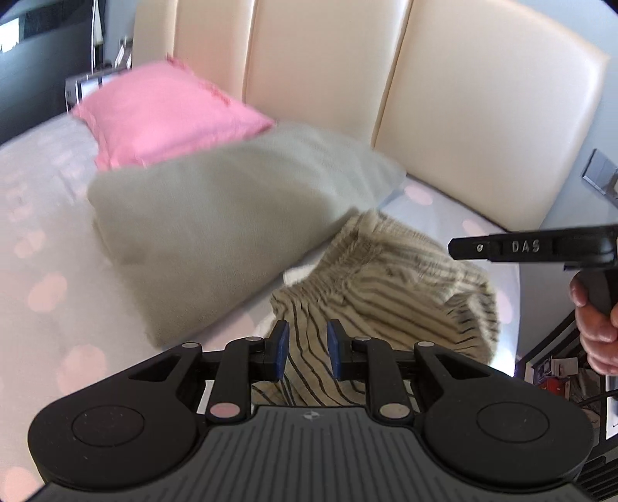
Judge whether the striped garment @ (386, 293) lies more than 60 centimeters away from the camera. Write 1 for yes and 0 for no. 0
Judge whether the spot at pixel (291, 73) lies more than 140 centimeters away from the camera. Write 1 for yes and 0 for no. 0
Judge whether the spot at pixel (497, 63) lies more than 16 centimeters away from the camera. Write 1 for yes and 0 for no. 1
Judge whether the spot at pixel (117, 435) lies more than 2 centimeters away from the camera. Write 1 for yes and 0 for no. 1
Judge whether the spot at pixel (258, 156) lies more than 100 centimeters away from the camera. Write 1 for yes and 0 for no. 0
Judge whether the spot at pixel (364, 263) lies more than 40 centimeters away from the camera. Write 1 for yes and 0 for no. 0
